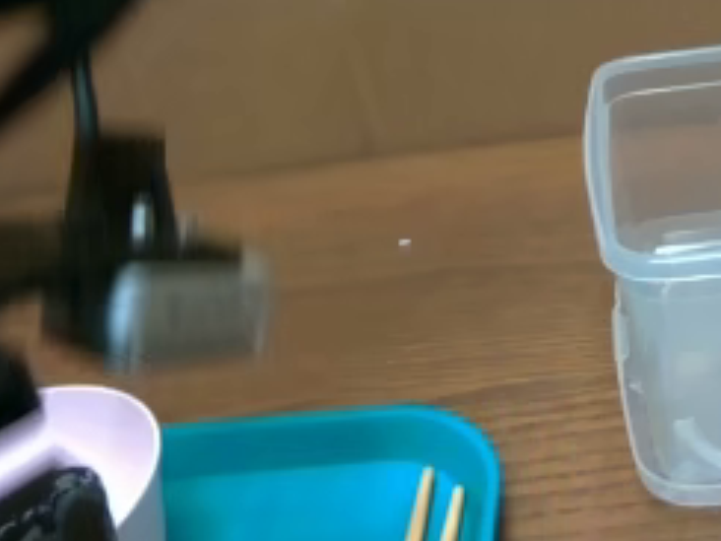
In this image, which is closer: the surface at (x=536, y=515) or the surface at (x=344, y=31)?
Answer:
The surface at (x=536, y=515)
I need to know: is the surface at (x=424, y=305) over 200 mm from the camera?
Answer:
Yes
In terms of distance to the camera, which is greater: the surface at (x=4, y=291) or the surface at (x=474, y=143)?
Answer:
The surface at (x=474, y=143)
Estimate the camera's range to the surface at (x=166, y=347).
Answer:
243 mm
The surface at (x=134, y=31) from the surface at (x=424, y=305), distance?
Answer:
292 mm
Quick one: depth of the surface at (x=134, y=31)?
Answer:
644 mm
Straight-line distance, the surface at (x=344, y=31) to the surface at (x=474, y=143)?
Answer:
112 mm
